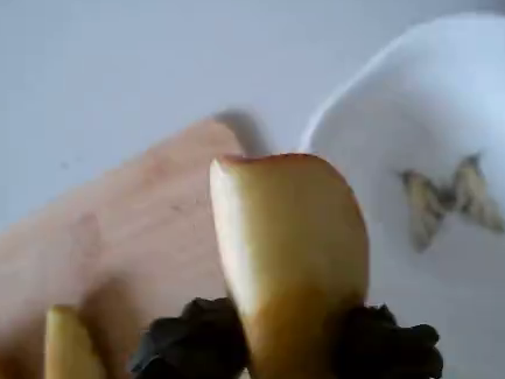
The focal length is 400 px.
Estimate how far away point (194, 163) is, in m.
0.23
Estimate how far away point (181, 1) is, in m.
0.26
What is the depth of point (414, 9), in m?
0.23
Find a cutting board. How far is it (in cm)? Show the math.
Position in the image: (131, 246)
Edge pixels: (38, 212), (127, 363)
Span in pixels = sqrt((127 - 38)^2 + (363 - 212)^2) = 175 px
True span ≈ 10.4 cm
Distance = focal length * true span / span in pixels = 400 * 10.4 / 175 = 23.8 cm
